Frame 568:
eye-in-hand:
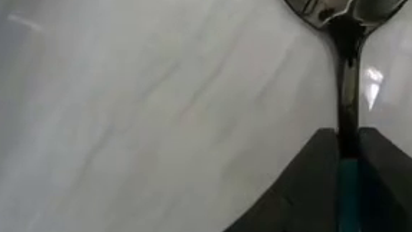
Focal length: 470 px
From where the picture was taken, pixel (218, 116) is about 4.9 in away.
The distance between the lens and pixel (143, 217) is 5.1 in.
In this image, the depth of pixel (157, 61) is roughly 5.0 in.
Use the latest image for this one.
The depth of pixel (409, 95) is 4.4 in.
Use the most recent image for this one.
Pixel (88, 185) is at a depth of 5.2 in.
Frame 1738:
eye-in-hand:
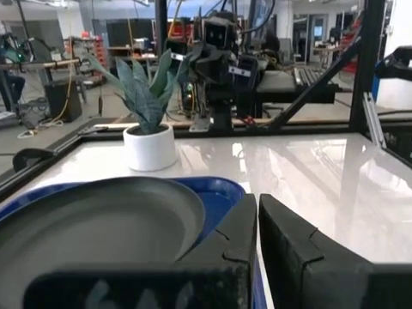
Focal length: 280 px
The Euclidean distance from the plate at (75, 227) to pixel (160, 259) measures 5.7 in.
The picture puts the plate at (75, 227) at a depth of 15.6 in.
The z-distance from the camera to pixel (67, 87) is 181.4 in.
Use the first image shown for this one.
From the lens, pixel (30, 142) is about 5.3 in away.
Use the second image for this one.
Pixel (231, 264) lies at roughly 2.2 in from the camera.
